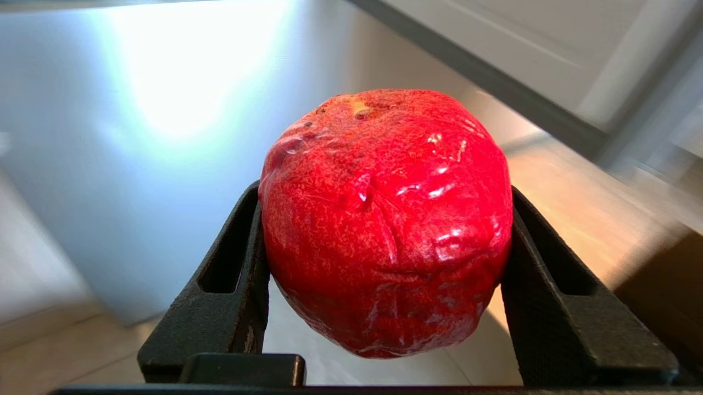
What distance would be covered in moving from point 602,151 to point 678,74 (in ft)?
0.258

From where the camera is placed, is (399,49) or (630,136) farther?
(399,49)

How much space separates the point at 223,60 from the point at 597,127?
55.2cm

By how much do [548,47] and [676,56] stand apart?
0.318ft

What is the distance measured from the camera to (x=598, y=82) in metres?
0.295

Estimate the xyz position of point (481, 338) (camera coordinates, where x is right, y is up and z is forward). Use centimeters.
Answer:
(36.2, -38.6, 98.3)

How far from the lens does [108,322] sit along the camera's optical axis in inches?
36.50

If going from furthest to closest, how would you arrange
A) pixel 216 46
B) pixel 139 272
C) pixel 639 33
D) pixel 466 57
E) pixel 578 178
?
pixel 578 178 → pixel 139 272 → pixel 216 46 → pixel 466 57 → pixel 639 33

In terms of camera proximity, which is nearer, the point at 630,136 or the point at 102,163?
the point at 630,136

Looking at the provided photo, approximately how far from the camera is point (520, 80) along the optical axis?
0.358 meters

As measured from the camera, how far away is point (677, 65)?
0.248m

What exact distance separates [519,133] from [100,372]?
1.616 meters

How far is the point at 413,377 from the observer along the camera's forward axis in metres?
0.903

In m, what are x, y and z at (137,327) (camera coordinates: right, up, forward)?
(-0.568, -0.337, 0.928)

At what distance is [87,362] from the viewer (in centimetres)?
86.0

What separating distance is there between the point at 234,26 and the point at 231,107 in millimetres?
145

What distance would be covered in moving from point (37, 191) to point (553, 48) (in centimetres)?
76.2

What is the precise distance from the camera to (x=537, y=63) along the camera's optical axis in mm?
335

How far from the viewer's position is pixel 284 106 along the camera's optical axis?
0.723m

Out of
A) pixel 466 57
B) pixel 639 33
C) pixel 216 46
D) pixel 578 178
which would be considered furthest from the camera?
pixel 578 178

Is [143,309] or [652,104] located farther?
[143,309]

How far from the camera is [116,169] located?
2.049 feet

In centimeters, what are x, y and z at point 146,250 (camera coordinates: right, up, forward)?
(-45.3, -11.1, 77.6)
